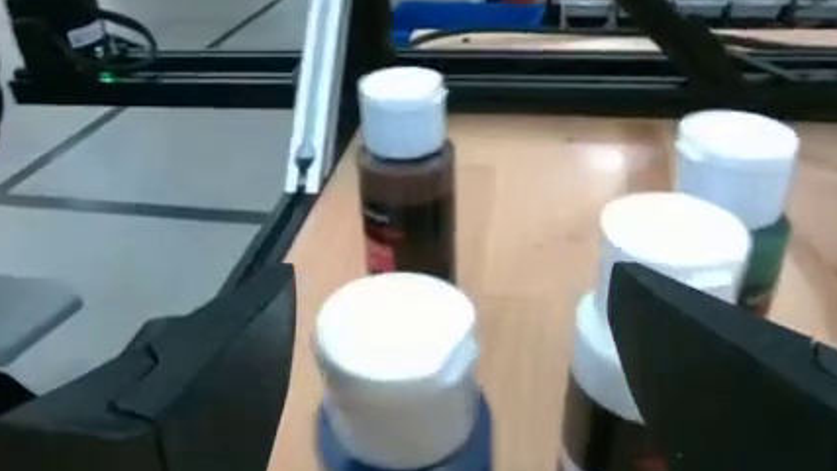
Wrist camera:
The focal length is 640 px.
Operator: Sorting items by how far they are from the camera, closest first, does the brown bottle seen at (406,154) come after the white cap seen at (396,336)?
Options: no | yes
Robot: yes
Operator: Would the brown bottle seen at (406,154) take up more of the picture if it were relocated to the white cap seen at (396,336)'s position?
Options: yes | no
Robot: yes
